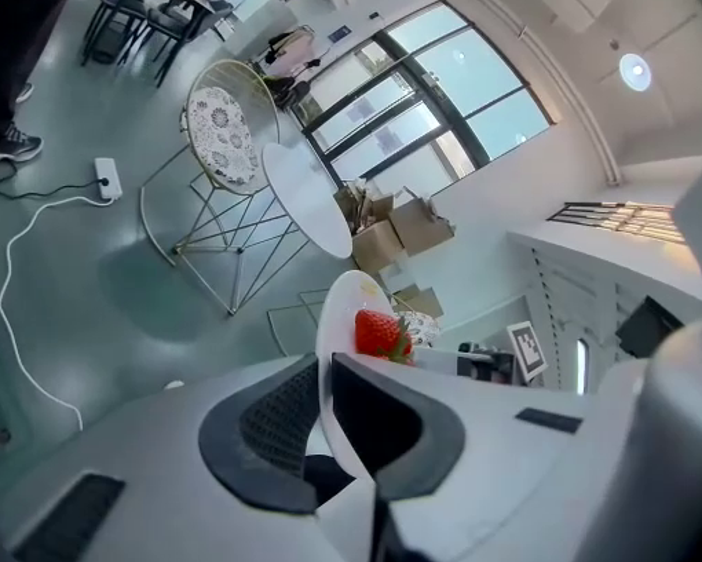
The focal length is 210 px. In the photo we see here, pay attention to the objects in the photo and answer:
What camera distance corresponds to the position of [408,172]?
3.64 meters

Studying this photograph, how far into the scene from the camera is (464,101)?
9.485ft

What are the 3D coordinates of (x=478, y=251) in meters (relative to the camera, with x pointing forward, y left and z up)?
(3.558, -2.348, 0.492)

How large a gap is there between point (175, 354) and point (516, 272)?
478.1 centimetres

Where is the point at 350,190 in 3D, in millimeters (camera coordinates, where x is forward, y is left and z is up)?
(3236, -10, 1490)

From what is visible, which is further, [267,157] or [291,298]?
[291,298]

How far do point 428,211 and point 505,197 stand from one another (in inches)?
64.57

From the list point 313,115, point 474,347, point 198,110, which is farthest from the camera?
point 313,115

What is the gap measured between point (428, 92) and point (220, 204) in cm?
432.4

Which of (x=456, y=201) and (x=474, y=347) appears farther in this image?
(x=456, y=201)

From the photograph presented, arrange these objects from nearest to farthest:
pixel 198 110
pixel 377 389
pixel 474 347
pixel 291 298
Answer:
pixel 377 389 → pixel 474 347 → pixel 198 110 → pixel 291 298

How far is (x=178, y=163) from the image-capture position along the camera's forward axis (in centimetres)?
86.5

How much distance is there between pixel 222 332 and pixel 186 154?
3.755 feet

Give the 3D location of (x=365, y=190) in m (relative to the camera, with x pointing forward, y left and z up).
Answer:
(3.207, -0.260, 1.470)

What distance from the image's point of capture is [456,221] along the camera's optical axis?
350.6 cm

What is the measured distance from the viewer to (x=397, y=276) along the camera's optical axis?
12.881ft

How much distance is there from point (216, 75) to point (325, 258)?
183.2cm

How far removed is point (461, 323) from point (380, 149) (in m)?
3.80

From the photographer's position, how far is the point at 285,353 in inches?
45.45

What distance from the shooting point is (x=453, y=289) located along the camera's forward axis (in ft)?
12.73

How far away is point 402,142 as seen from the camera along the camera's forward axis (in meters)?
3.46

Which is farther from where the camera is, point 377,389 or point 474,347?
point 474,347

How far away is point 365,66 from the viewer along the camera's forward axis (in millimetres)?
3023
